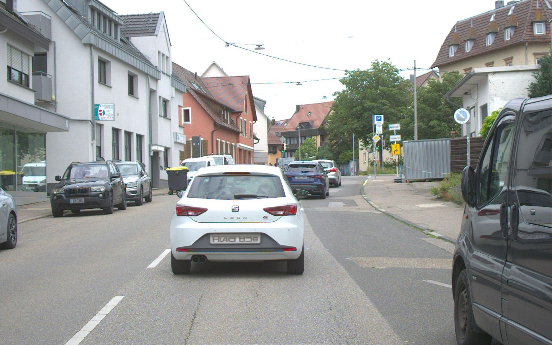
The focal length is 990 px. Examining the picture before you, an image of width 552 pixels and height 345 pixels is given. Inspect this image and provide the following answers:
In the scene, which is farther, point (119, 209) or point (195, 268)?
point (119, 209)

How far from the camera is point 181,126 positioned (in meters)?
63.4

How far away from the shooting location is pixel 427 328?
907cm

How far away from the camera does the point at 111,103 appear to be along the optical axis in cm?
4812

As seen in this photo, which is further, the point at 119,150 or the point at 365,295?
the point at 119,150

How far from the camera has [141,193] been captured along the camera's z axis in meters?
34.9

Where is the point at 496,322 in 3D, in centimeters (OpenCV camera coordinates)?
(150, 103, 665)

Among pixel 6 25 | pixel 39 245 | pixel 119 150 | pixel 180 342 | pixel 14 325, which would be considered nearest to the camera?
pixel 180 342

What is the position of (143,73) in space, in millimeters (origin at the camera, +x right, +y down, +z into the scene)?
(-7245, -5257, 54571)

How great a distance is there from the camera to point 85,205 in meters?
29.3

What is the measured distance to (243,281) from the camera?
12256 mm

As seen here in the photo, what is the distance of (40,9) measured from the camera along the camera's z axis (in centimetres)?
4632

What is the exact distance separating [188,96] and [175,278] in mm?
53983

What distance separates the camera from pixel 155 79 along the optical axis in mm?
56975

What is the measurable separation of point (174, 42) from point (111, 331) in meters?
54.3

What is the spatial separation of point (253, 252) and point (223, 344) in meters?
3.87

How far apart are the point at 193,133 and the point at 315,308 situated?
68.8 metres

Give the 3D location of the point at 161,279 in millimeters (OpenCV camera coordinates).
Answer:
(-1444, 1397, 12587)

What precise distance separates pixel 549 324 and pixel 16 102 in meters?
28.2

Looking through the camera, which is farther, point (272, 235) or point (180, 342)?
point (272, 235)

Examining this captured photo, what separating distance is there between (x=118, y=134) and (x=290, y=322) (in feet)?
134

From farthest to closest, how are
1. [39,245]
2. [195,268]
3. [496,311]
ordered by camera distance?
1. [39,245]
2. [195,268]
3. [496,311]

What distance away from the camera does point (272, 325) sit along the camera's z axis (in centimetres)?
912
